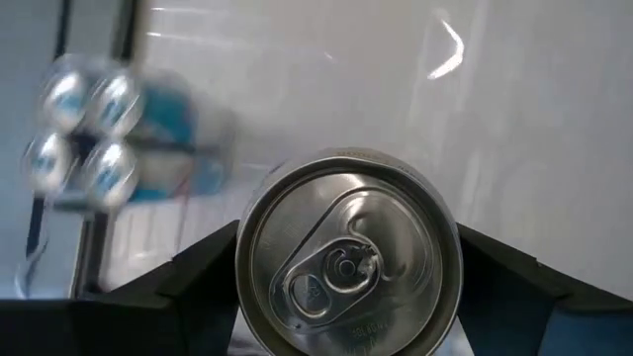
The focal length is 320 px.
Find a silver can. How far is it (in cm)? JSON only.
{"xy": [348, 258], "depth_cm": 7.4}
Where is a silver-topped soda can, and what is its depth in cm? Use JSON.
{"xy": [141, 109], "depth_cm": 25.2}
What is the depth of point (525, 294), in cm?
6.6
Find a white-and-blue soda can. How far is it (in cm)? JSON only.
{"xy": [143, 172], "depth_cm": 26.0}
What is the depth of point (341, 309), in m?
0.08
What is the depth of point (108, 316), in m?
0.04
